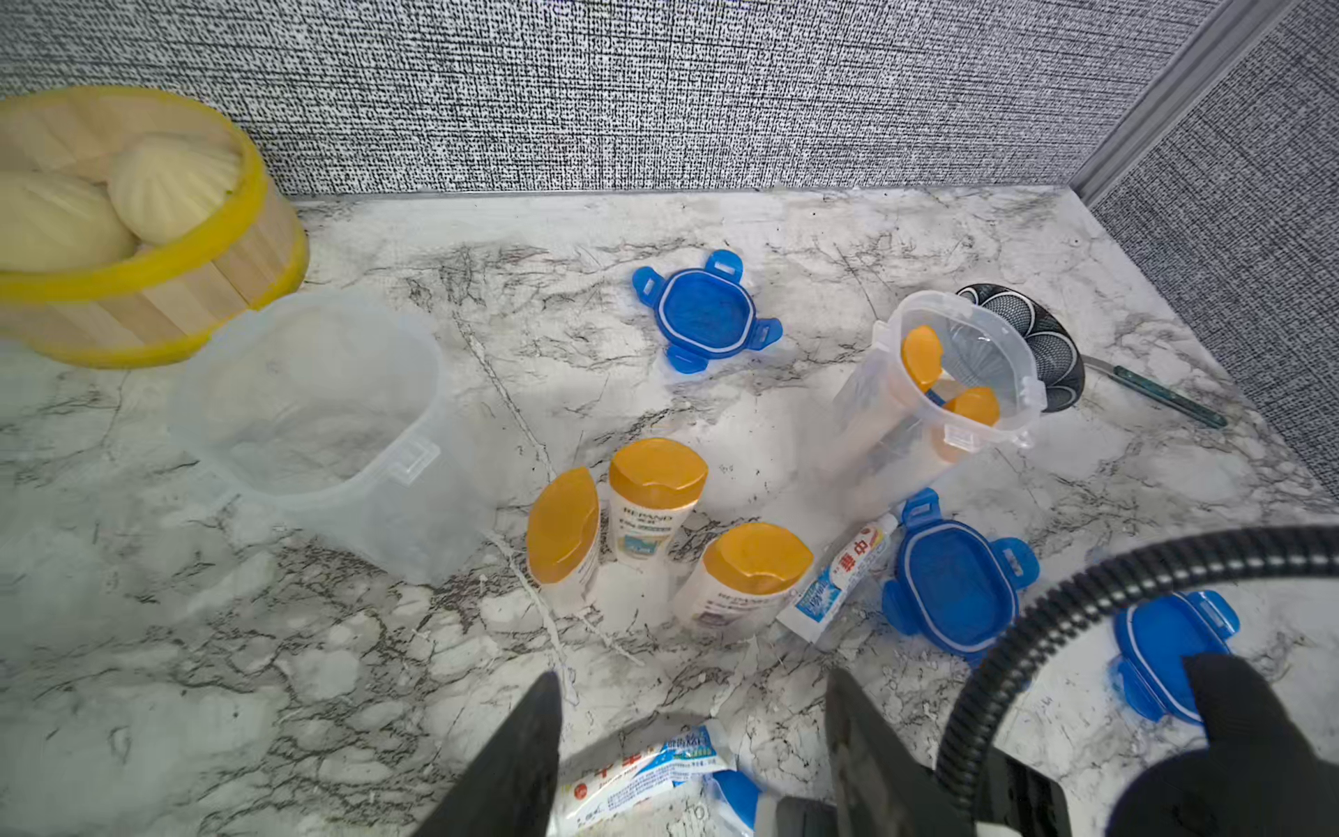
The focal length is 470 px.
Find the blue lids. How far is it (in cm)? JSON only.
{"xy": [949, 588], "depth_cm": 31.3}
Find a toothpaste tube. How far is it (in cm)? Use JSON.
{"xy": [637, 775], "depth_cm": 22.1}
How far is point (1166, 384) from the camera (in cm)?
45.5
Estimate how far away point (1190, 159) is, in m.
0.542
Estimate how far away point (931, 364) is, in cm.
23.7
